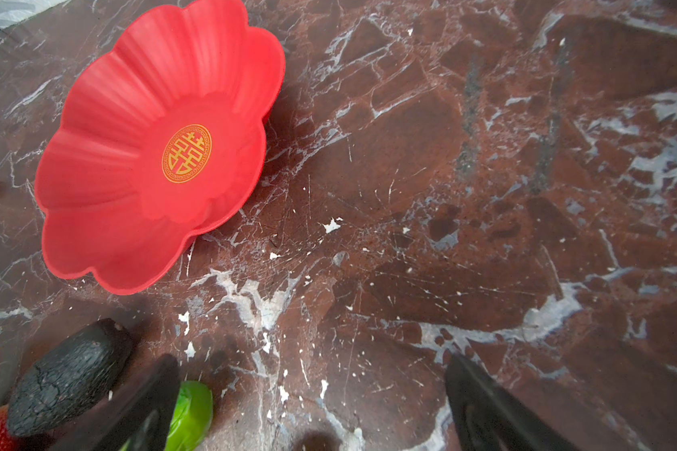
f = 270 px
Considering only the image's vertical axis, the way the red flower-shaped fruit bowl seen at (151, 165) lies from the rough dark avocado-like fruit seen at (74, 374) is up.
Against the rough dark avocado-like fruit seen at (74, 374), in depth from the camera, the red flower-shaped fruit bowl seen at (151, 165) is farther.
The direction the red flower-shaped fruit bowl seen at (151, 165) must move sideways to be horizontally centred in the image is right.
